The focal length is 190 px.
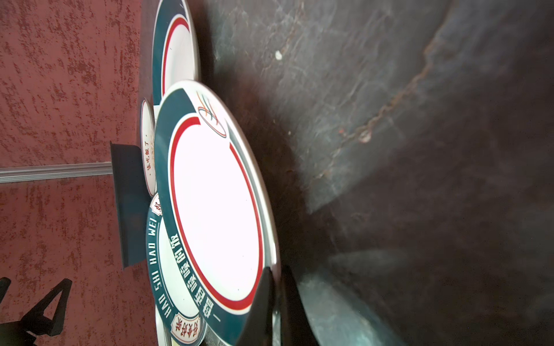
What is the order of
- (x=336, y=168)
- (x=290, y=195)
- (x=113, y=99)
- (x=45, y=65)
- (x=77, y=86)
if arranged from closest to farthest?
(x=336, y=168), (x=290, y=195), (x=45, y=65), (x=77, y=86), (x=113, y=99)

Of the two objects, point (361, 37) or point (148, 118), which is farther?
point (148, 118)

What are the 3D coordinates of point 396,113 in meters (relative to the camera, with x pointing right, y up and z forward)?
(0.041, 0.017, 0.065)

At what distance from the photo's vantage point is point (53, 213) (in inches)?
26.40

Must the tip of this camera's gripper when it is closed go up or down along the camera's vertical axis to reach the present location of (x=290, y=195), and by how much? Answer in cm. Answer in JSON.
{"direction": "up", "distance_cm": 3.7}

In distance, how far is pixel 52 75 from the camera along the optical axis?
18.72 inches

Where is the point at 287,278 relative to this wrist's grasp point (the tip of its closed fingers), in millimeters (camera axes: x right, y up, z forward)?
(7, 6, -11)

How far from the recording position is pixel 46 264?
60.6cm

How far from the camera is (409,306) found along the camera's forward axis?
6.6 cm

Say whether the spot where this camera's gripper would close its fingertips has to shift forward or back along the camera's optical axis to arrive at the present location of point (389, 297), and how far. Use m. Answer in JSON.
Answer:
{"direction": "back", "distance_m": 0.024}

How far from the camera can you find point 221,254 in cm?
15.8

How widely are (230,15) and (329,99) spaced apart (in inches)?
4.30

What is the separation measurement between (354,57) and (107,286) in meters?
0.924

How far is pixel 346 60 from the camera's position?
0.076 meters

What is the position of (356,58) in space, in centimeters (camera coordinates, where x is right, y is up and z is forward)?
(3.1, 3.9, 7.3)

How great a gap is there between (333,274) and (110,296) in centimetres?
87.2

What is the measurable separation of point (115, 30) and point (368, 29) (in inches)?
24.09

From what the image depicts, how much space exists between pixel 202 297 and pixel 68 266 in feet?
2.549

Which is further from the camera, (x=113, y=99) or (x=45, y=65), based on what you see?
(x=113, y=99)

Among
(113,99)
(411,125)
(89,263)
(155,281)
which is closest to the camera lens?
(411,125)

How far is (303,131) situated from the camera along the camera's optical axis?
9.6 cm

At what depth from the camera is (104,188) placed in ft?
2.569

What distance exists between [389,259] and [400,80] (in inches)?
2.27

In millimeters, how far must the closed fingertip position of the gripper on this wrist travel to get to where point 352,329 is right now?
39

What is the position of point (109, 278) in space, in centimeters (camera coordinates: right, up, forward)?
(-56.2, -35.4, 66.3)

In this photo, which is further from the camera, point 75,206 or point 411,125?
point 75,206

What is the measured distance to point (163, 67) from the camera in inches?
9.94
